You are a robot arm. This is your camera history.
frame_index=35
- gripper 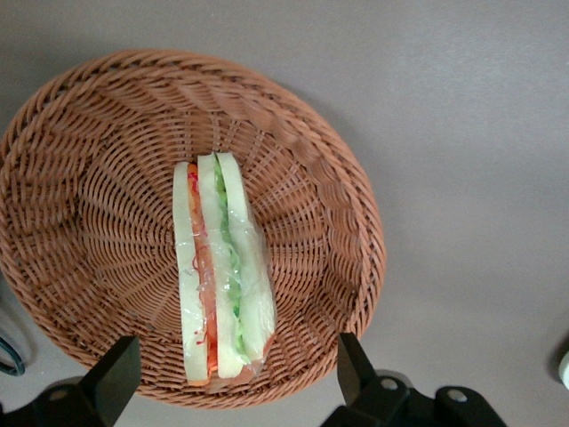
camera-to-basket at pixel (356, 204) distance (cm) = 22
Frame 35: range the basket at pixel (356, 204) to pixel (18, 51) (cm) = 27
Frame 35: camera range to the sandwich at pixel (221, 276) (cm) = 21
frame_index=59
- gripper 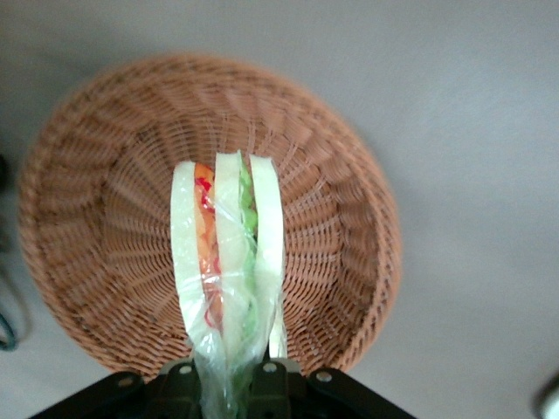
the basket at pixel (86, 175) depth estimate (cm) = 27
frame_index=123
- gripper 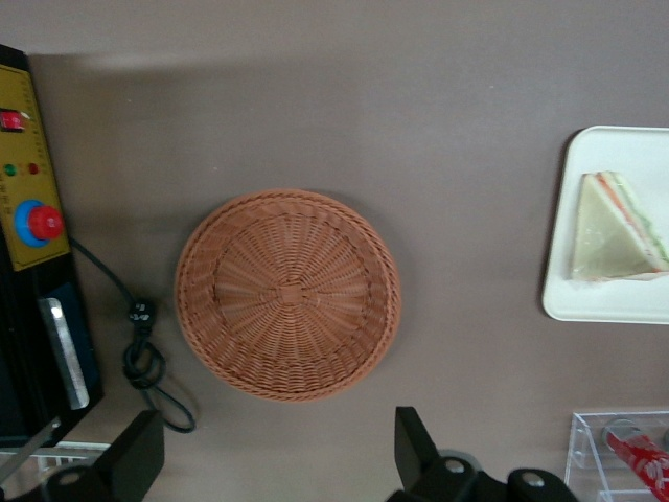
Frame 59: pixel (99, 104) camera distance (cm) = 23
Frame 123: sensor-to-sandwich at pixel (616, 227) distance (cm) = 54
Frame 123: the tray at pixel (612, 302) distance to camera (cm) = 57
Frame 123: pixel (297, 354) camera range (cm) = 59
